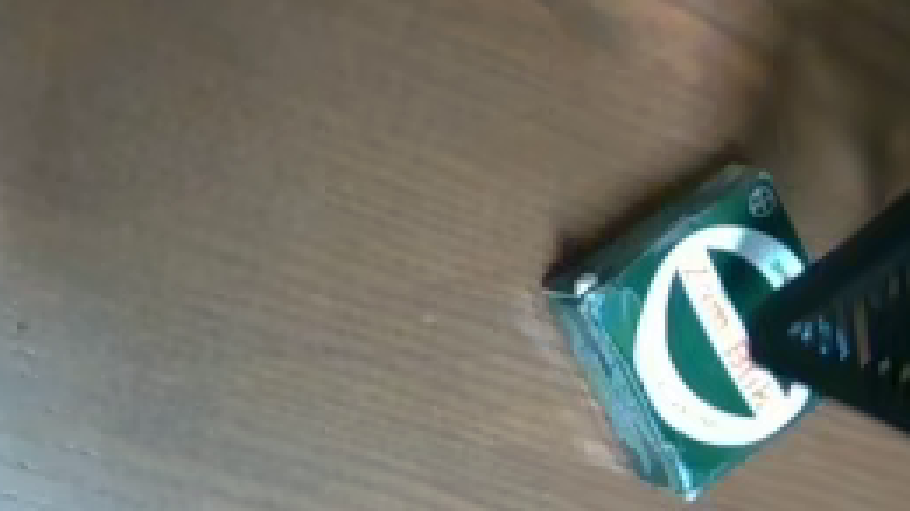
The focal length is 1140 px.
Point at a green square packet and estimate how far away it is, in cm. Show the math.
Location: (656, 299)
Opposite edges: (645, 219), (766, 440)
Apparent size = sqrt((766 - 645)^2 + (440 - 219)^2) = 252 px
Physical size: about 6.4 cm
Distance = focal length * physical size / apparent size = 1140 * 6.4 / 252 = 29.0 cm
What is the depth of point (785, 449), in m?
0.32
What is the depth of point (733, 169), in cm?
31.1
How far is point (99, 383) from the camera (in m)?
0.27
